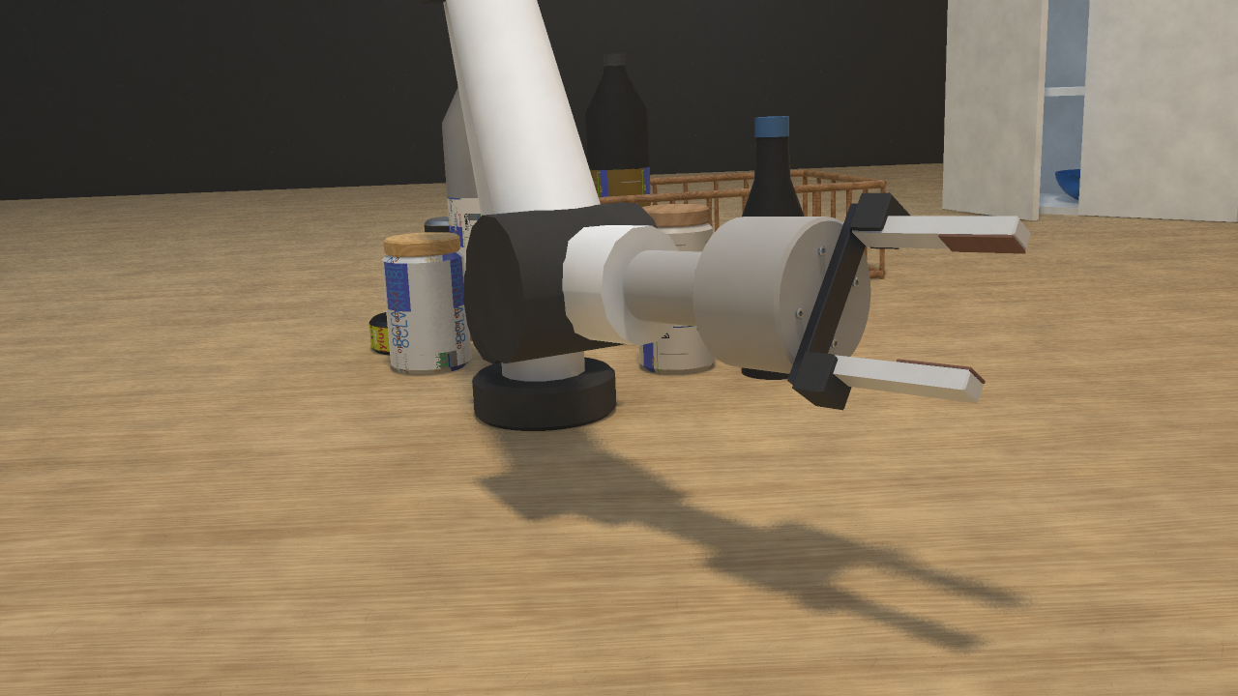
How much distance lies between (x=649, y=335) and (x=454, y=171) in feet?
1.925

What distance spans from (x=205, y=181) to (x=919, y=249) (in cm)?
261.5

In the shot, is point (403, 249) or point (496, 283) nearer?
point (496, 283)

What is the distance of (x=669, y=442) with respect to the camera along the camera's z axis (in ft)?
2.712

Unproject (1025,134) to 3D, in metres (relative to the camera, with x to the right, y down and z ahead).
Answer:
(0.741, -0.389, 2.013)

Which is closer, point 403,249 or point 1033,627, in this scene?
point 1033,627

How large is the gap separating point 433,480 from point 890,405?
37.7 centimetres

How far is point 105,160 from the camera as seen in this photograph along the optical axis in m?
3.563

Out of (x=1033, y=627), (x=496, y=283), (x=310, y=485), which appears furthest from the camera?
(x=310, y=485)

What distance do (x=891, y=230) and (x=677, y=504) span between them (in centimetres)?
25.1

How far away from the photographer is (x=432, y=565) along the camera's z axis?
2.041 ft

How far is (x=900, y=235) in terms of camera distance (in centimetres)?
52.4

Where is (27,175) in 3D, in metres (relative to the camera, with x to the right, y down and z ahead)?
(-1.911, -0.558, 3.569)

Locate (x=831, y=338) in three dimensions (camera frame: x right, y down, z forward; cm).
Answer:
(10.4, -0.4, 53.9)

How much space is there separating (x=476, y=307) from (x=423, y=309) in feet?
1.187

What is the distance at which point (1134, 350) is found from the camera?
104.8 centimetres

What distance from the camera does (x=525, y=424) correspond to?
86.3 cm

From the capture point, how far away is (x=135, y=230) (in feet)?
8.172

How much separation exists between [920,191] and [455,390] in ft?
6.352

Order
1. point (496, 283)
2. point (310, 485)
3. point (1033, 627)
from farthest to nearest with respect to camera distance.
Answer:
point (310, 485)
point (496, 283)
point (1033, 627)

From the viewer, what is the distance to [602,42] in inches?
138.03

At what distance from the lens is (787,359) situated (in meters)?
0.530
